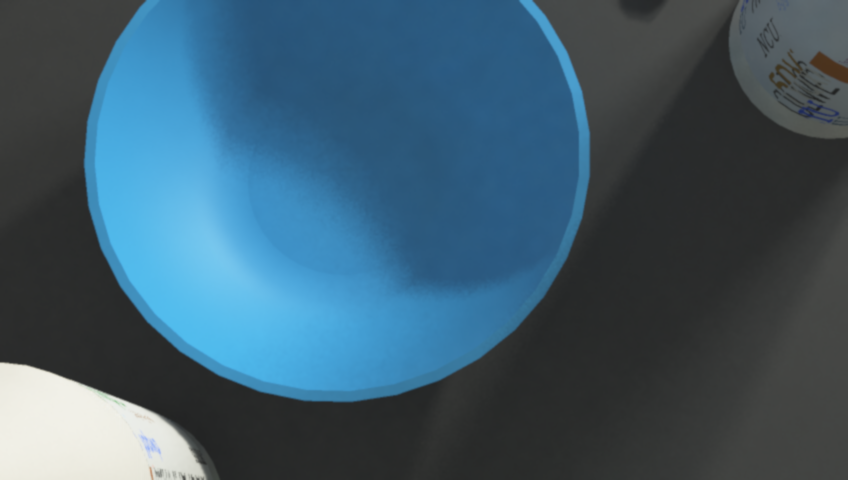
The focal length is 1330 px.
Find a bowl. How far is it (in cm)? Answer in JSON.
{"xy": [337, 183], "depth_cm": 42.2}
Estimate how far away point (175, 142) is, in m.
0.414
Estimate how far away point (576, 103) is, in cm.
38.9
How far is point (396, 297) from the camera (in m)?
0.413
